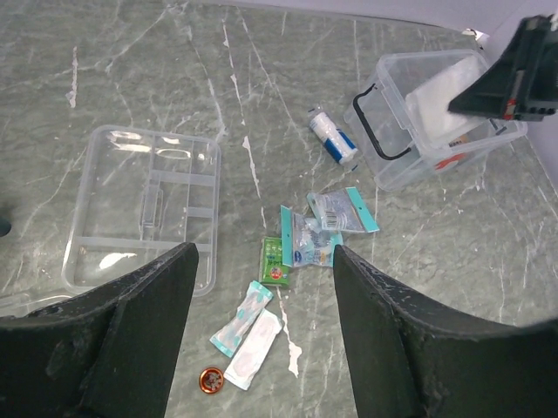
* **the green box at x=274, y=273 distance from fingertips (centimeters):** 27
